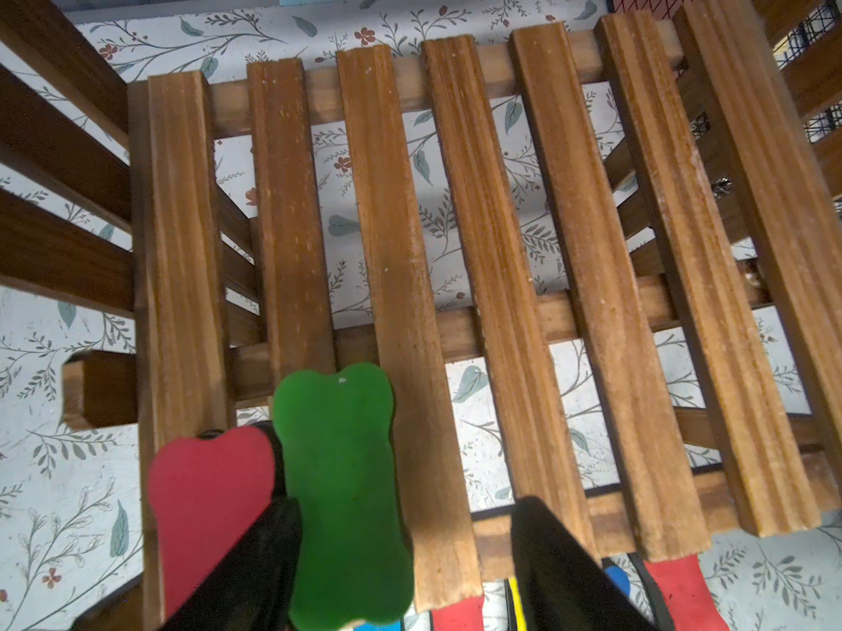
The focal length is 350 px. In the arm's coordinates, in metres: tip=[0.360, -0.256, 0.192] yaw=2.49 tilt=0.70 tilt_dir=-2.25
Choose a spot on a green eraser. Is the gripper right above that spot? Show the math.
Green eraser: pixel (341, 492)
Spot straight below the gripper: (400, 506)
Error right in the image ≈ -0.017 m
Error up in the image ≈ 0.004 m
Image right, in the arm's axes = (cos(yaw), sin(yaw)) = (cos(2.49), sin(2.49)) = (-0.795, 0.606)
Image up, in the arm's axes = (-sin(yaw), cos(yaw)) = (-0.606, -0.795)
Move = error right × image right + error up × image up = -0.017 × (-0.795, 0.606) + 0.004 × (-0.606, -0.795) = (0.011, -0.013) m
New position = tip + move = (0.360, -0.256) + (0.011, -0.013) = (0.371, -0.269) m
Distance to move = √(0.011² + (-0.013)²) = 0.017 m
Lined up (within 0.02 m)? 0.017 < 0.02, so yes
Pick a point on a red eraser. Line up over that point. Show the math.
Red eraser: pixel (213, 492)
Spot straight below the gripper: (400, 506)
Error right in the image ≈ -0.054 m
Error up in the image ≈ 0.004 m
Image right, in the arm's axes = (cos(yaw), sin(yaw)) = (cos(2.49), sin(2.49)) = (-0.795, 0.606)
Image up, in the arm's axes = (-sin(yaw), cos(yaw)) = (-0.606, -0.795)
Move = error right × image right + error up × image up = -0.054 × (-0.795, 0.606) + 0.004 × (-0.606, -0.795) = (0.041, -0.036) m
New position = tip + move = (0.360, -0.256) + (0.041, -0.036) = (0.401, -0.292) m
Distance to move = √(0.041² + (-0.036)²) = 0.055 m
Lined up already (within 0.02 m)? 0.055 ≥ 0.02, so no
